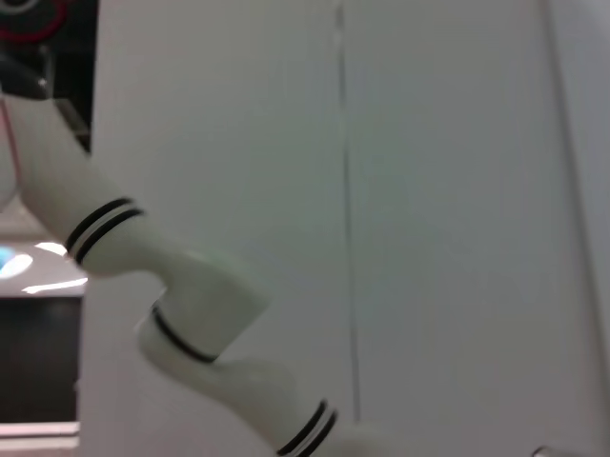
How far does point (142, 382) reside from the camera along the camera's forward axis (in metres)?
0.78

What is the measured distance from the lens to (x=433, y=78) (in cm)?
90.2

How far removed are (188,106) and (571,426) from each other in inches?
28.17

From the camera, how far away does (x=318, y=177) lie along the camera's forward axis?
847 millimetres

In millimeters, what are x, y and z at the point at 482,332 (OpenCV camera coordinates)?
(246, 148, 834)

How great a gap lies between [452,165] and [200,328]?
53.4 cm

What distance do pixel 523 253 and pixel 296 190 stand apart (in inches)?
13.81

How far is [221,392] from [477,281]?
0.48m

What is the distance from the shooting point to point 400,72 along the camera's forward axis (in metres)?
0.90

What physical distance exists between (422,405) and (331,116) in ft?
1.44

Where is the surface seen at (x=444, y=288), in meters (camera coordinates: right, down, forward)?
(0.193, 0.084, 0.839)

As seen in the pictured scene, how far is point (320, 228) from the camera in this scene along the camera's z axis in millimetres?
831

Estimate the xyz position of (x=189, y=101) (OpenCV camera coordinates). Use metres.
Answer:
(-0.178, -0.188, 0.845)

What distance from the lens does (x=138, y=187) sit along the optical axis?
81.2 centimetres

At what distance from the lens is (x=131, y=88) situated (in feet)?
2.76

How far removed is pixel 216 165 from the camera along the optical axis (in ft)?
2.73

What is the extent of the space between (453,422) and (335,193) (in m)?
0.36

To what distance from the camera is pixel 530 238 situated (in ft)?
2.86
